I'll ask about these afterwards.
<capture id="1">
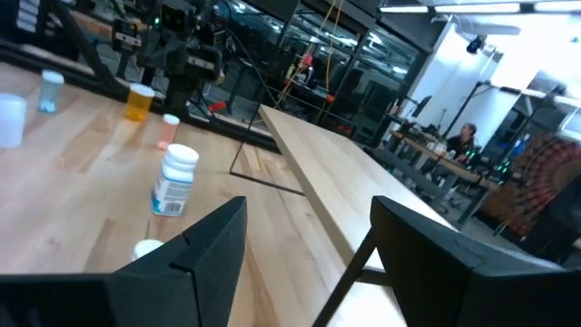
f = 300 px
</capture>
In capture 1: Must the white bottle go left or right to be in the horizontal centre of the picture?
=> Right
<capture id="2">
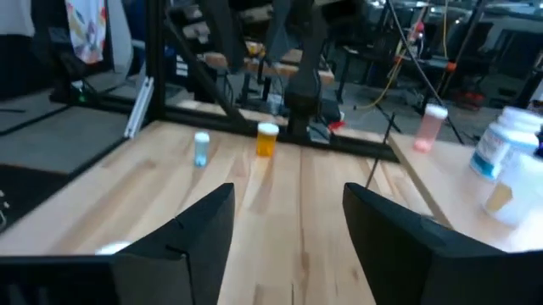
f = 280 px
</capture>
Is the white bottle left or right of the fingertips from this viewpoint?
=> Right
